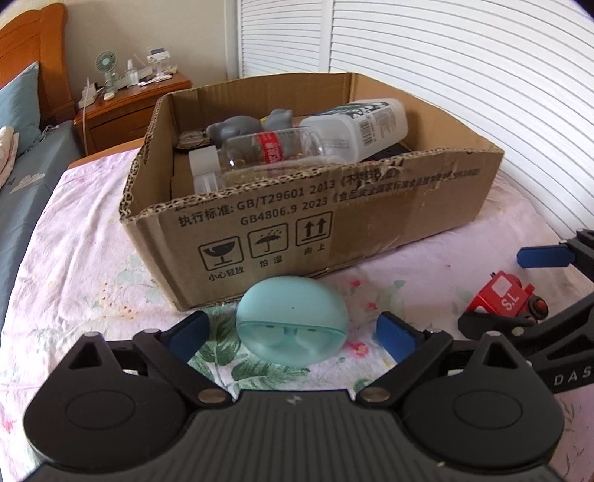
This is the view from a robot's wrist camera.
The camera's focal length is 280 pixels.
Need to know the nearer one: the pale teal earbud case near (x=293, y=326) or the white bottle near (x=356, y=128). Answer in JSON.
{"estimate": "pale teal earbud case"}
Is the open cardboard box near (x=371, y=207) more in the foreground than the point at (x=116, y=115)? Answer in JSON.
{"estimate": true}
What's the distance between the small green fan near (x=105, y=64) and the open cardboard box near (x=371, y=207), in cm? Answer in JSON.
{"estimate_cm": 125.7}
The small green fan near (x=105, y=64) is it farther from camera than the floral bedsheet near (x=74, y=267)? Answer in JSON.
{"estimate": true}
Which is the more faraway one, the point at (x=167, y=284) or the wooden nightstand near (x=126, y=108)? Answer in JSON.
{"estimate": "wooden nightstand near (x=126, y=108)"}
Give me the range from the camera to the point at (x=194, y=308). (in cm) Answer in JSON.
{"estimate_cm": 15.5}
